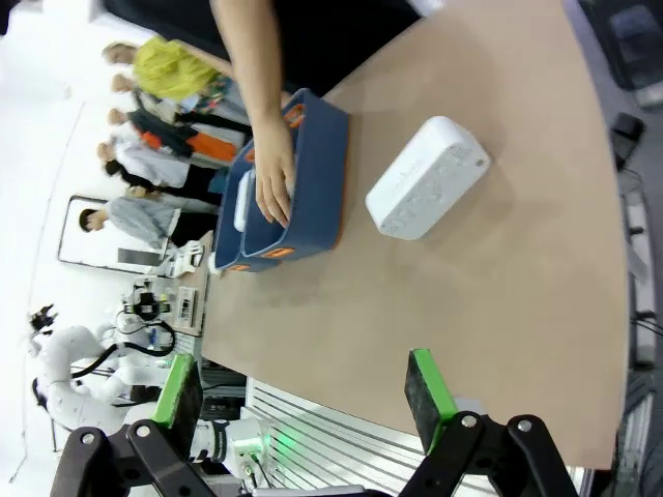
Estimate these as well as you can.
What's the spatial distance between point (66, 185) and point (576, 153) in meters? 6.065 m
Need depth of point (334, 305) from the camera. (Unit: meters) 0.563 m
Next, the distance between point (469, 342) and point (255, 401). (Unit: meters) 0.931 m
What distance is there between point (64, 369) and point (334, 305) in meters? 0.836 m
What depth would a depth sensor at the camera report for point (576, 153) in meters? 0.278 m
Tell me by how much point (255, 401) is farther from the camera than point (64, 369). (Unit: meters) 0.281 m
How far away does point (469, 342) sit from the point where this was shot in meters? 0.348 m
